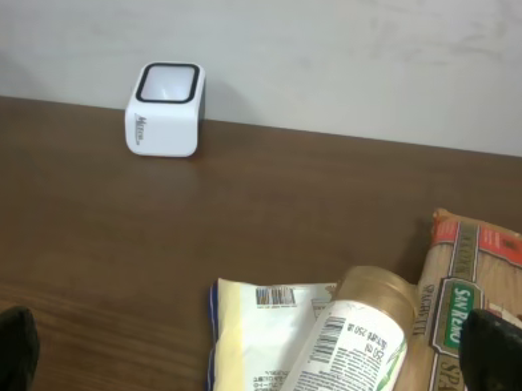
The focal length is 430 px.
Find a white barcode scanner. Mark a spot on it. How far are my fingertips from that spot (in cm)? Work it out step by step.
Where the fingertips would meet: at (245, 331), depth ≈ 9.5 cm
White barcode scanner: at (165, 101), depth ≈ 53.8 cm
Ahead = object depth − fingertip depth = 53.8 − 9.5 = 44.3 cm
Right of the fingertips ≈ -10.0 cm
Down from the fingertips ≈ -12.3 cm
Distance = √(ahead² + right² + down²) = √(44.3² + (-10.0)² + (-12.3)²) = 47.1 cm
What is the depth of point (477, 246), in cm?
33.9
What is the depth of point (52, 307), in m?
0.327
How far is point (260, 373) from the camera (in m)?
0.234
